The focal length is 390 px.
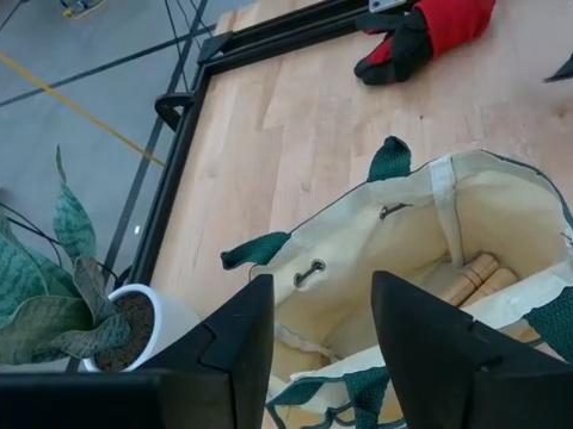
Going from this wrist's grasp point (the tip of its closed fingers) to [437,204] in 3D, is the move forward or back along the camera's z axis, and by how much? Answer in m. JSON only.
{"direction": "forward", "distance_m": 0.145}

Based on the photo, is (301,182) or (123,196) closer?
(301,182)

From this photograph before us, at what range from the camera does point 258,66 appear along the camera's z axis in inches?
24.43

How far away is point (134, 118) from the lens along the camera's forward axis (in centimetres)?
239.6

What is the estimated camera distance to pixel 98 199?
211.2 cm

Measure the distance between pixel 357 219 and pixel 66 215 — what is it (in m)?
0.230

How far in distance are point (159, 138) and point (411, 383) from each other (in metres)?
2.252

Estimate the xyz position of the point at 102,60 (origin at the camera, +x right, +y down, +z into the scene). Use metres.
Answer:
(-1.448, -1.214, 3.012)

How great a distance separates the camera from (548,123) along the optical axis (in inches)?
14.69

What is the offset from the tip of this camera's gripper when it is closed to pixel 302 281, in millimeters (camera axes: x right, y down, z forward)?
(1, 24, 142)

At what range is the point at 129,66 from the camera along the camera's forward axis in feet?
9.130

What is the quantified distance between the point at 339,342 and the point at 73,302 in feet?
0.679

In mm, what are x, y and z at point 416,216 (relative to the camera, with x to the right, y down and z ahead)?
(89, 1, 265)

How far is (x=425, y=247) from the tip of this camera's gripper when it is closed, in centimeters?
21.2

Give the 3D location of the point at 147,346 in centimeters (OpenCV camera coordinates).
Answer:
(-12.5, 11.8, 34.3)

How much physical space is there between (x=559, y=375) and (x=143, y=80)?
288.0 centimetres

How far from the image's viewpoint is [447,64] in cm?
46.2

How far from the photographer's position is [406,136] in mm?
434

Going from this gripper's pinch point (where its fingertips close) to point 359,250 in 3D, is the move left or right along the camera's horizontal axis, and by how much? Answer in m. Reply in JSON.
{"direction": "right", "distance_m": 0.040}

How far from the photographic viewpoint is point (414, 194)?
248mm

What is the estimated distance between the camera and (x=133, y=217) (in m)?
1.919

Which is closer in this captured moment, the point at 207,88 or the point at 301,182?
the point at 301,182

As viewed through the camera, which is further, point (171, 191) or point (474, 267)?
point (171, 191)

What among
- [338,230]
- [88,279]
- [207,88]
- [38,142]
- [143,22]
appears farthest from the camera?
[143,22]

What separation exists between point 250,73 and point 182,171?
7.71 inches

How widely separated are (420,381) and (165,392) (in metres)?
0.058

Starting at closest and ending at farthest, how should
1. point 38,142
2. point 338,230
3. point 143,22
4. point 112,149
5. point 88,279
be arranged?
point 338,230 < point 88,279 < point 112,149 < point 38,142 < point 143,22
